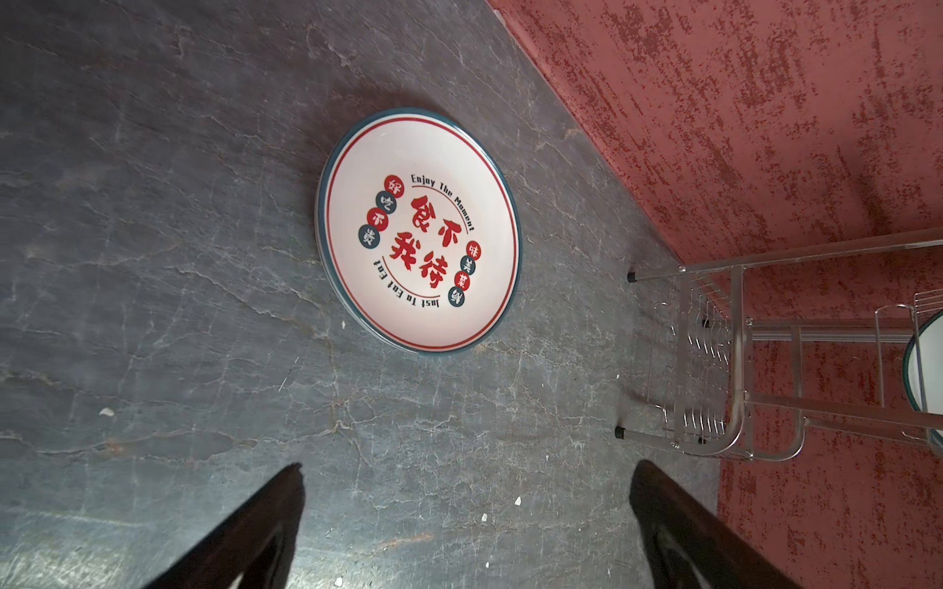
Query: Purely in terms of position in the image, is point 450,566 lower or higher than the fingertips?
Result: lower
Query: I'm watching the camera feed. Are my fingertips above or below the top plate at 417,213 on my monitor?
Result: below
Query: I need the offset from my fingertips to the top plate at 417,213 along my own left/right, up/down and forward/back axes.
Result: 4.6 cm to the left; 1.1 cm up; 23.7 cm forward
